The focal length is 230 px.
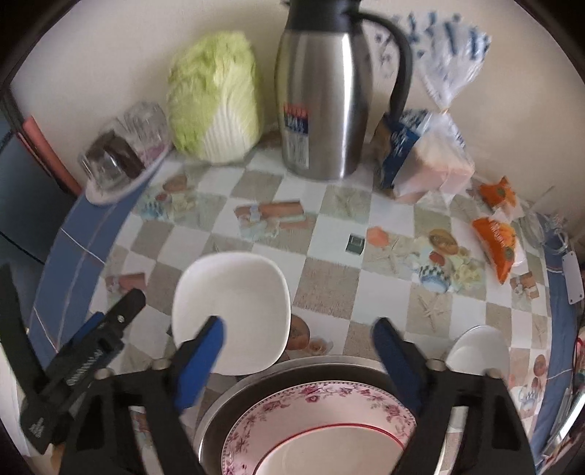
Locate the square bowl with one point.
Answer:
(230, 311)

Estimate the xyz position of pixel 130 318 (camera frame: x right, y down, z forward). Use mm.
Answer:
(-128, 47, 133)

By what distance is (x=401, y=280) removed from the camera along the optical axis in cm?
25.1

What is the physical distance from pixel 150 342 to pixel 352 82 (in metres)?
0.398

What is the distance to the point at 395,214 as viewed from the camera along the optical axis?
28.9cm

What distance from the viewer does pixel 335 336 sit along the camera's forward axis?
231 mm

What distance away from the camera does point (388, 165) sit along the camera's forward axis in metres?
0.257

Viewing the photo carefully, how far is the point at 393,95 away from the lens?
175 mm

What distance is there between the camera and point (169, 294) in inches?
10.02

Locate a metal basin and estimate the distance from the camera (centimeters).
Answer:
(234, 402), 15.4 centimeters

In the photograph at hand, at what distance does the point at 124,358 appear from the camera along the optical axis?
217 mm

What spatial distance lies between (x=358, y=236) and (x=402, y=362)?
216 millimetres

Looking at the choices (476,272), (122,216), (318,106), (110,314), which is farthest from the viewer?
(122,216)

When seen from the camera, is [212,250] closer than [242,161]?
Yes

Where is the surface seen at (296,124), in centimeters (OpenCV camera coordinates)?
(0.0, -16.4, 24.2)

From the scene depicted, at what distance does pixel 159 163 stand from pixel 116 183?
0.103m

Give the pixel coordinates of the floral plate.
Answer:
(322, 424)

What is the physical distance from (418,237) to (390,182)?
8.3 centimetres

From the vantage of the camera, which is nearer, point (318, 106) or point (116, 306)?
point (116, 306)

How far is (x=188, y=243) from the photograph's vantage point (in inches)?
11.17
